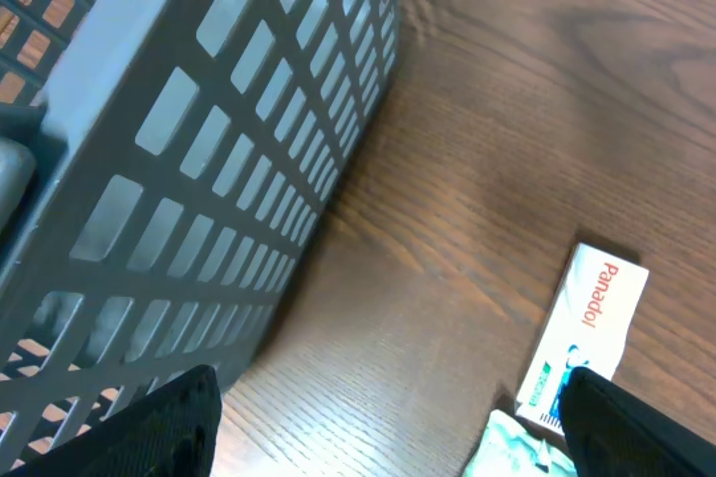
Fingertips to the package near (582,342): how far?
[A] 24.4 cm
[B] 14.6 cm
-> A
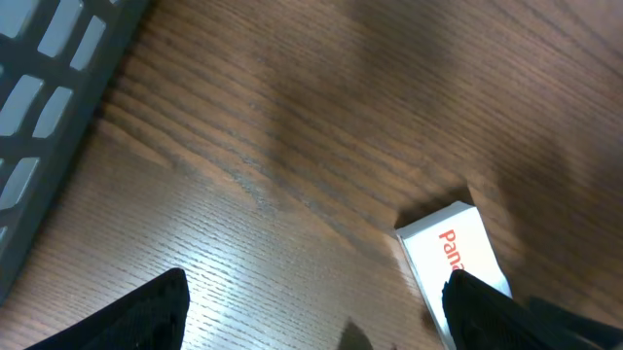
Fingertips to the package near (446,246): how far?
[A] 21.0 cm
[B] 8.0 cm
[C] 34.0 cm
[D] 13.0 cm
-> D
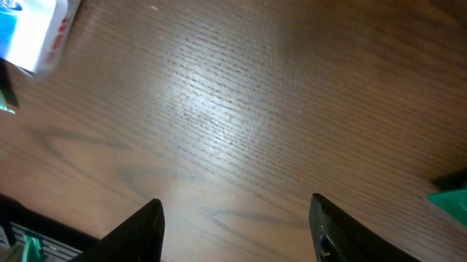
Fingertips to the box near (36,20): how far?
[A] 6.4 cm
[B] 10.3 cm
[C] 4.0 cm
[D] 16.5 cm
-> D
